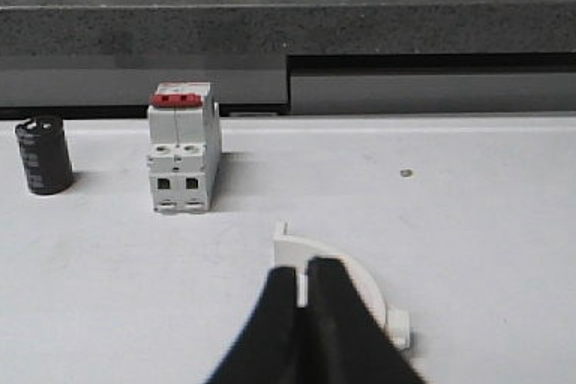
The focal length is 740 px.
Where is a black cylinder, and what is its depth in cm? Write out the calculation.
Pixel: (42, 146)
Endpoints: (36, 118), (54, 192)
Apparent size = √((54 - 36)² + (192 - 118)²) = 76 px
Real size ≈ 5.1 cm
Depth = focal length · real size / apparent size = 740 · 5.1 / 76 = 49.7 cm
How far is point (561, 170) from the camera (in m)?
0.506
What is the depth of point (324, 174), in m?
0.510
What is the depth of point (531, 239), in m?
0.438
